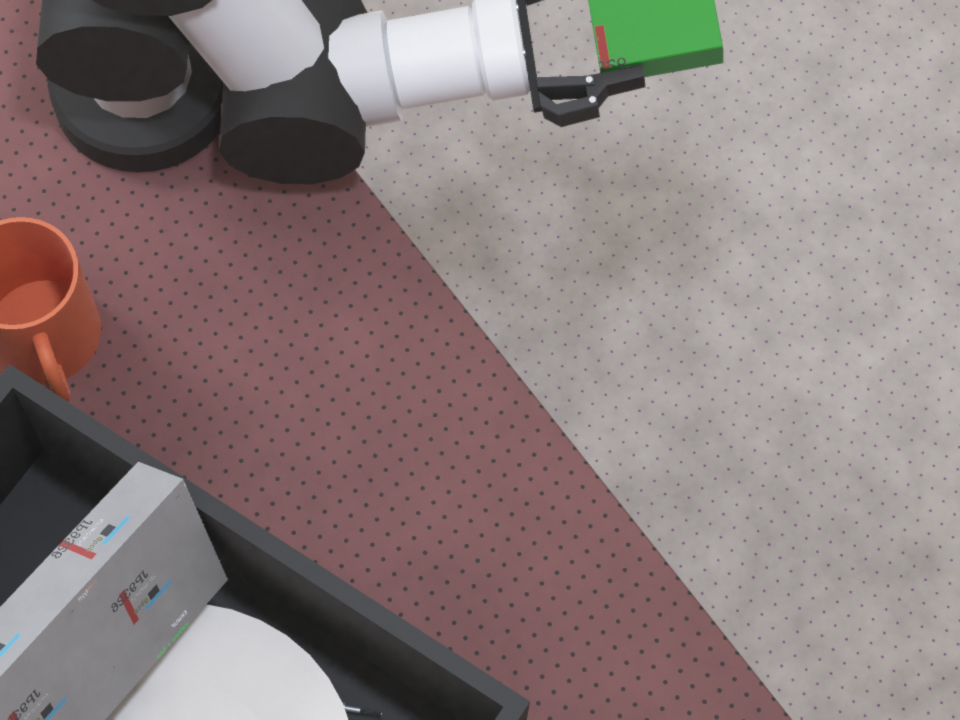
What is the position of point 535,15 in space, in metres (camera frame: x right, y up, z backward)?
(0.065, 0.401, -2.409)

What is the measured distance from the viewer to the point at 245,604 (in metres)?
1.40

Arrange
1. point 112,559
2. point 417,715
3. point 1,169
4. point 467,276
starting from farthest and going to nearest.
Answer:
point 467,276 → point 1,169 → point 417,715 → point 112,559

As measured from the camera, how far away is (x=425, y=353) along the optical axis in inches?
58.03

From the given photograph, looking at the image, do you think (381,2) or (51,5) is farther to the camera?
(381,2)

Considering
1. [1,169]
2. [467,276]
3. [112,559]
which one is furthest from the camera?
[467,276]

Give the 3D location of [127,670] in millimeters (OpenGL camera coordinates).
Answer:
(-218, -192, -1281)

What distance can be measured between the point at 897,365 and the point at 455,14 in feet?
3.19

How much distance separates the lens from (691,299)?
7.469 ft

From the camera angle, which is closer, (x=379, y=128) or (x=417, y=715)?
(x=417, y=715)

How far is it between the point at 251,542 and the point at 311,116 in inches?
11.86

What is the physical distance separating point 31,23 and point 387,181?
793mm

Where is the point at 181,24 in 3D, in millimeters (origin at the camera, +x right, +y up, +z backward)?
(-197, 222, -1368)

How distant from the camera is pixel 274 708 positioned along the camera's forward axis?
130.9 centimetres

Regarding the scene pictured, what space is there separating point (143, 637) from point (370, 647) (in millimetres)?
151

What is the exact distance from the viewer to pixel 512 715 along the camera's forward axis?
1256mm

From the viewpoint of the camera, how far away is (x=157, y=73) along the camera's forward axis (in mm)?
1409

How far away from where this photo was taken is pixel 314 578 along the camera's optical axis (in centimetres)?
128.6

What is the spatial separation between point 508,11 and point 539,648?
1.434 feet

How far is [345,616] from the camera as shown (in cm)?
131.2

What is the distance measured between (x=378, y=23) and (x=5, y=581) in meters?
0.46

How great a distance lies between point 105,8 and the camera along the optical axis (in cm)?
135.8
